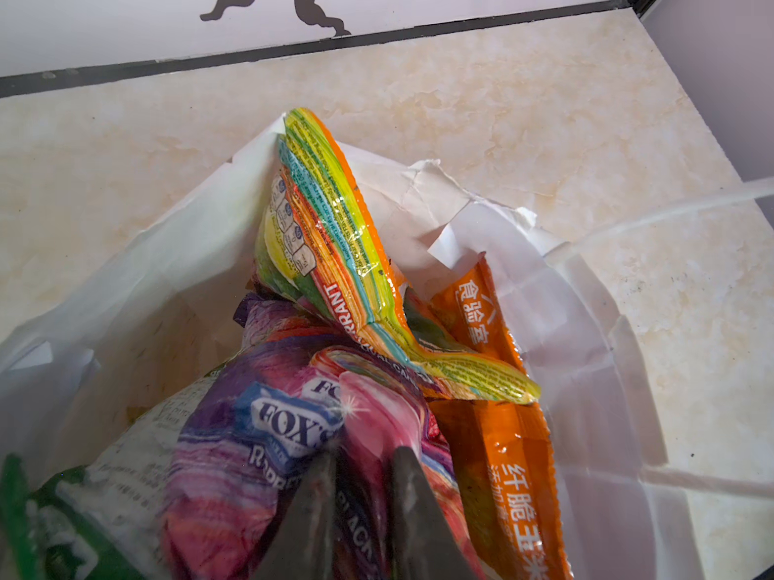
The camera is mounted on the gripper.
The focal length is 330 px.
[INFO] the orange pouch @ (466, 307) side relative to gripper (left/right): right
[INFO] the orange pouch @ (466, 307) depth from viewpoint (cm): 15
[INFO] wrist cam up-down from the gripper axis to the orange pouch @ (466, 307) (cm; use signs: + is up): 1
